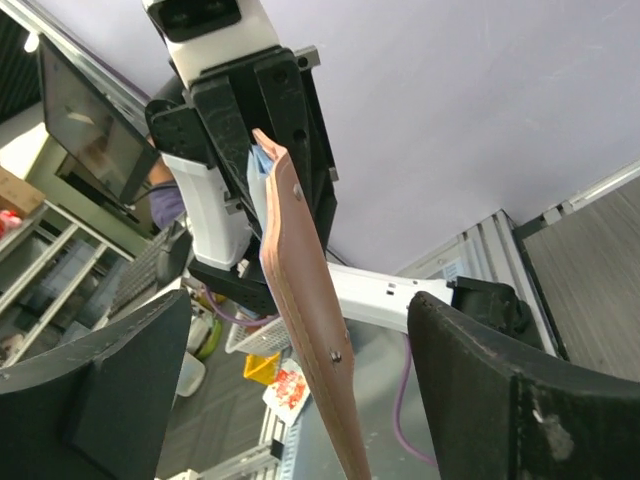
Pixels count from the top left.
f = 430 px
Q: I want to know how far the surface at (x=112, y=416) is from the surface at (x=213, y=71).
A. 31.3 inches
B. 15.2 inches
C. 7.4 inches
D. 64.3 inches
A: C.
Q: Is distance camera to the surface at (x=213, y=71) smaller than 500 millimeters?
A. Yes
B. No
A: A.
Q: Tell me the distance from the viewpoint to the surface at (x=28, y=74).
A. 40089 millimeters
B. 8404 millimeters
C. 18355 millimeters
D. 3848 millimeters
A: D.
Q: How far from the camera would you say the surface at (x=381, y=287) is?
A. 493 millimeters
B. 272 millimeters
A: A.
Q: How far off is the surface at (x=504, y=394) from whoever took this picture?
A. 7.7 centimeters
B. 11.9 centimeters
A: A.
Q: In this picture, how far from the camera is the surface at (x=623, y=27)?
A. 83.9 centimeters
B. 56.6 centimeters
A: B.
